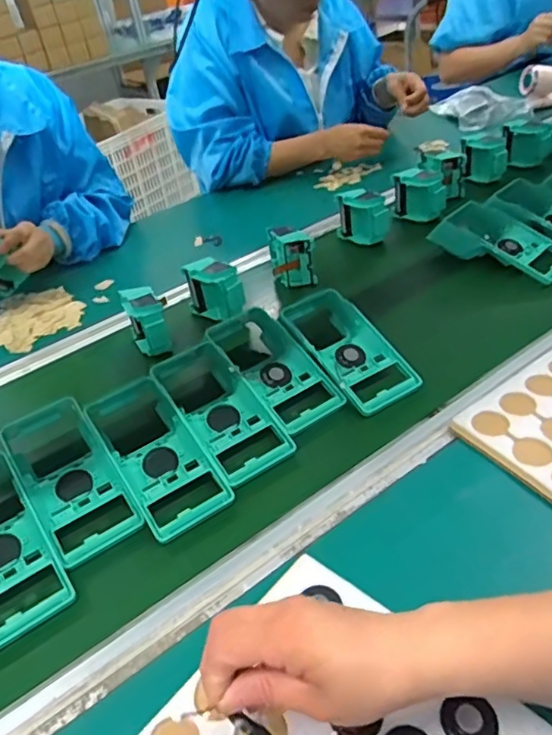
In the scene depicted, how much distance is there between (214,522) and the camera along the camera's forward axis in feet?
1.741

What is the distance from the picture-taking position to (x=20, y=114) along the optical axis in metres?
0.913

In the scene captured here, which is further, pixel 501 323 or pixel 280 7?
pixel 280 7

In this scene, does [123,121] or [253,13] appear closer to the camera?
[253,13]

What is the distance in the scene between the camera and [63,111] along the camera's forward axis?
981 mm

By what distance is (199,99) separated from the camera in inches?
44.98

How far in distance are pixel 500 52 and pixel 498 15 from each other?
9.1 cm

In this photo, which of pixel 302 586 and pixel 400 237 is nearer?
pixel 302 586

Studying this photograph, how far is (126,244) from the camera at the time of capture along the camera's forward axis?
1136 millimetres

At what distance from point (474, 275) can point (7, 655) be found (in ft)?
2.264

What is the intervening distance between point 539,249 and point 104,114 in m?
2.170

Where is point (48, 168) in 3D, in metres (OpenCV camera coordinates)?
(-0.381, -0.334, 0.974)

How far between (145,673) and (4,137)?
2.634 feet

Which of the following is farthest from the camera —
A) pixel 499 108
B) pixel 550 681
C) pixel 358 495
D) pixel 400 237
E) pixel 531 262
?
pixel 499 108

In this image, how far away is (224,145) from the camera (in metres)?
1.139

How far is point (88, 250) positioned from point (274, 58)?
0.515m

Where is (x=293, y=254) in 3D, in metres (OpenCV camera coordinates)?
(0.024, -0.159, 0.816)

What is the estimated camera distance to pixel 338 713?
29.9 centimetres

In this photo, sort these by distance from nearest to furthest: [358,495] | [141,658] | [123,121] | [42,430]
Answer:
[141,658] → [358,495] → [42,430] → [123,121]

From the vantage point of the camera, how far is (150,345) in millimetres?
735

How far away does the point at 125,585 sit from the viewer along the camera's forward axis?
0.493 metres

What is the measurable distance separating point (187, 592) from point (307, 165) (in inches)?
38.23

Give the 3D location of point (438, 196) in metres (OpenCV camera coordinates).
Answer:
(0.258, -0.272, 0.922)
